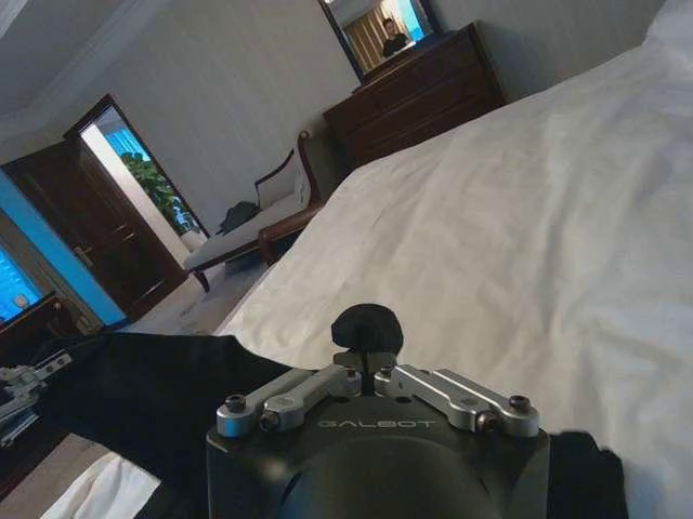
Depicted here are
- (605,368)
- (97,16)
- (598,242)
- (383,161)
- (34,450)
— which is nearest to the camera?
(605,368)

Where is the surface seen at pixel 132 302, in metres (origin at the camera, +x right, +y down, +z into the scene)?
(-2.350, 0.442, 4.744)

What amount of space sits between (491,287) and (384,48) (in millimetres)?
3113

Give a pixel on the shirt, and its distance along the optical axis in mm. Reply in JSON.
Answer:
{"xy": [153, 395], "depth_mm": 338}

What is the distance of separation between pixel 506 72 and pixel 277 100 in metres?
1.85

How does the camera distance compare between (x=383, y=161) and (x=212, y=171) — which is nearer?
(x=383, y=161)

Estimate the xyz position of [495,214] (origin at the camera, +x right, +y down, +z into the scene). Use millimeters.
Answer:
(254, -80, 702)

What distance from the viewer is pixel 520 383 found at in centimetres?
40.7

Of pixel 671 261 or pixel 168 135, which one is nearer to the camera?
pixel 671 261

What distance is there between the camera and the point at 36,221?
421.6 cm

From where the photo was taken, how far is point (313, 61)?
3.40 m

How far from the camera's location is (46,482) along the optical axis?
2432mm

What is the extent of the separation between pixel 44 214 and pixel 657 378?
511.2 cm

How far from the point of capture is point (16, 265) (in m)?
4.19

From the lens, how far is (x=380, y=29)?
3.12 metres

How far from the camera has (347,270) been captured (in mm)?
825

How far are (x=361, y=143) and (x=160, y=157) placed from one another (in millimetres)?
2380

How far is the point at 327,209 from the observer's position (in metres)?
1.44
